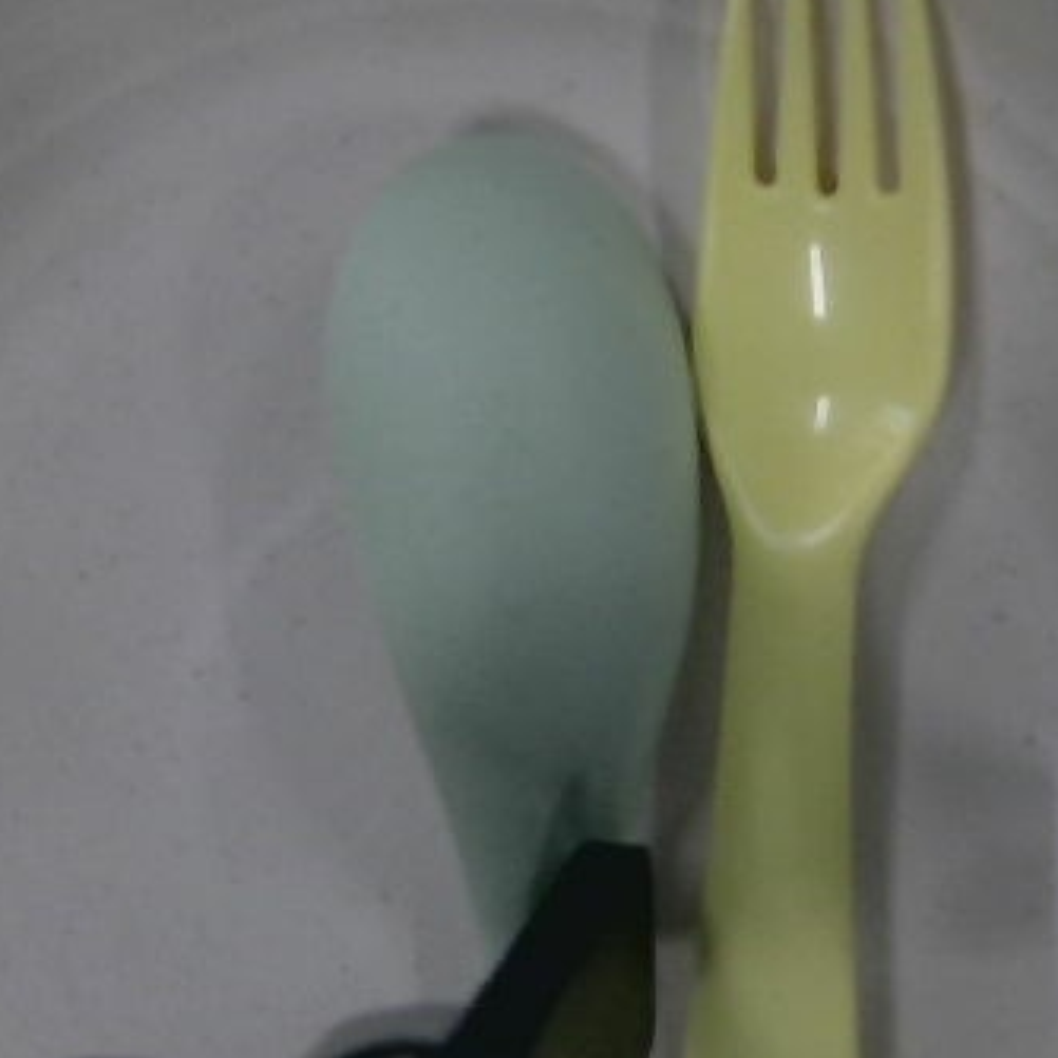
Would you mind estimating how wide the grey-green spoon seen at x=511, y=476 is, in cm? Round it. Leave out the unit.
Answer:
3
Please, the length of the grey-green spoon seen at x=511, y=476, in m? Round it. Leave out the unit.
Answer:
0.07
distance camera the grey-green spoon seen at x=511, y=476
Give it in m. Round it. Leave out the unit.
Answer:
0.14
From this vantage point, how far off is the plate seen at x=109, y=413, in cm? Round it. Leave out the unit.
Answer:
16
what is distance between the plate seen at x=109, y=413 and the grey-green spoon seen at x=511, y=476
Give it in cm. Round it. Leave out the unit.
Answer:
5
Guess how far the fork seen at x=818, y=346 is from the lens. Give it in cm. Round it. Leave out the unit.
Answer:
15
